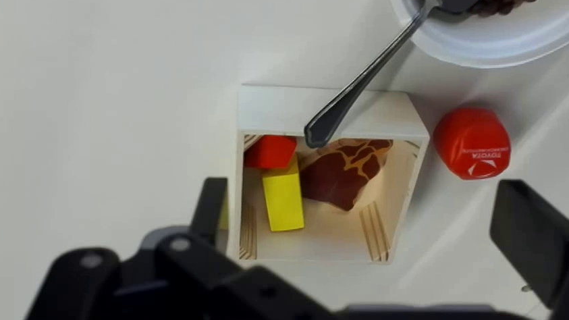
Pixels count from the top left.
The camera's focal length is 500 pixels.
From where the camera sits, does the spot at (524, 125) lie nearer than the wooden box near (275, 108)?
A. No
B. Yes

A

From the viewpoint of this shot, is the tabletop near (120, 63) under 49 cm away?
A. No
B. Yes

B

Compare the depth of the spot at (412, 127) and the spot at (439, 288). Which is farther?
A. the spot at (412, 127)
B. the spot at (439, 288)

B

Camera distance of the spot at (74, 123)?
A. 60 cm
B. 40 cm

B

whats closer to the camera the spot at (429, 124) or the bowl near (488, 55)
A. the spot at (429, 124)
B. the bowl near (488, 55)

B

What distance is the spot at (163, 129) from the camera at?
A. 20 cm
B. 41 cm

B

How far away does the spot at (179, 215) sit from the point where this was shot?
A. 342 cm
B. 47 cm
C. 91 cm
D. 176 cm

B

